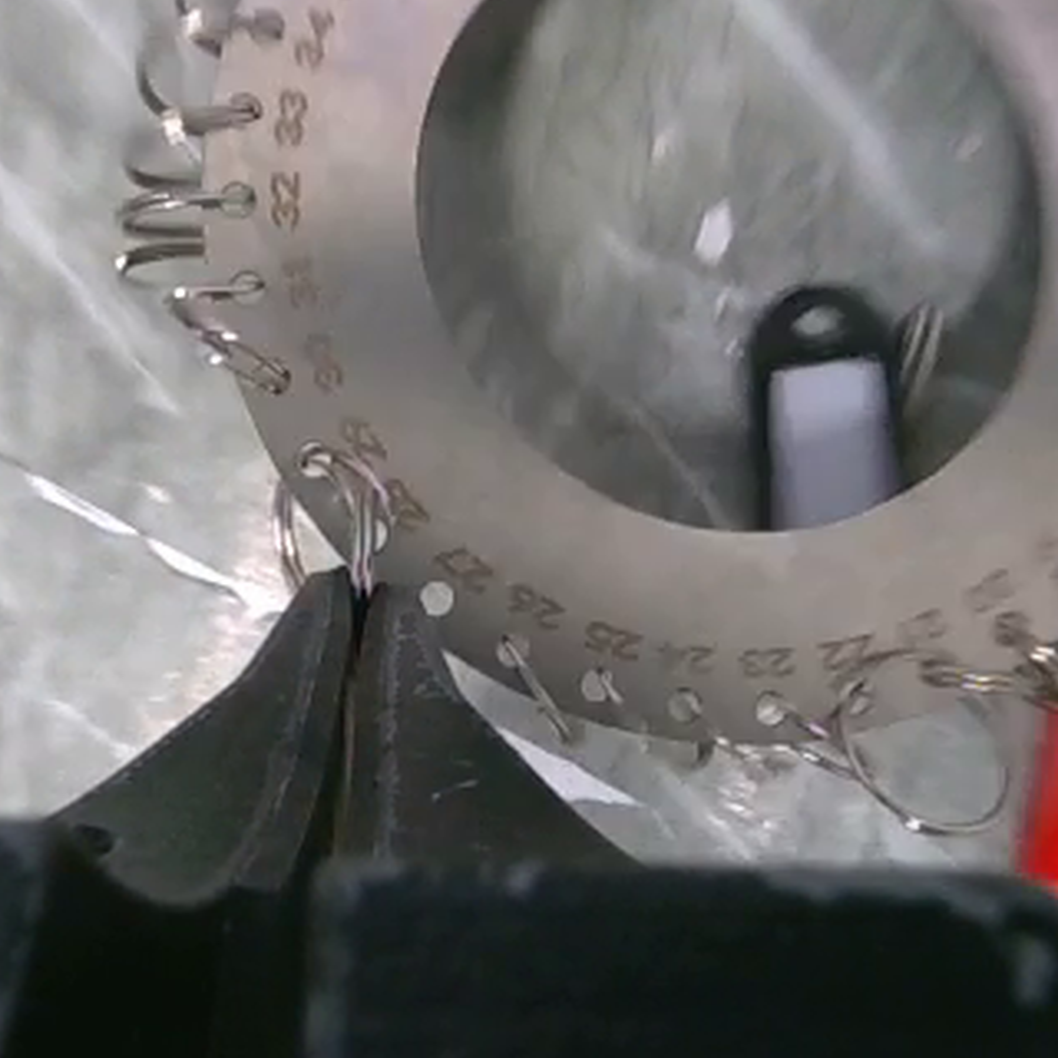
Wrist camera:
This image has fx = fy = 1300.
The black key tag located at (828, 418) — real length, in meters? 0.034
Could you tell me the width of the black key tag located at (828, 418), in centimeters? 2.0
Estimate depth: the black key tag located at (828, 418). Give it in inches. 7.3
